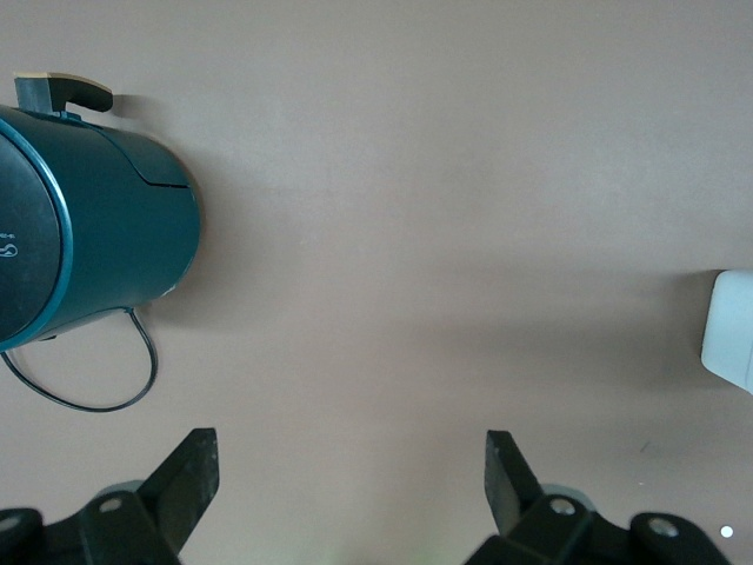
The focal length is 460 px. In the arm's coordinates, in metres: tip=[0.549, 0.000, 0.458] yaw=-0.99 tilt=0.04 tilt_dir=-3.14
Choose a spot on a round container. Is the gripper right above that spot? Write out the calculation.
Round container: pixel (87, 224)
Spot straight below the gripper: (381, 290)
Offset right in the image ≈ -0.247 m
Offset up in the image ≈ 0.093 m
Image right, in the arm's axes = (cos(yaw), sin(yaw)) = (cos(-0.99), sin(-0.99)) = (0.549, -0.836)
Image up, in the arm's axes = (-sin(yaw), cos(yaw)) = (0.836, 0.549)
Move = offset right × image right + offset up × image up = -0.247 × (0.549, -0.836) + 0.093 × (0.836, 0.549) = (-0.058, 0.258) m
New position = tip + move = (0.549, 0.000) + (-0.058, 0.258) = (0.491, 0.258) m
Length of the move = √((-0.058)² + 0.258²) = 0.264 m
Lined up (within 0.02 m)? 0.264 ≥ 0.02, so no
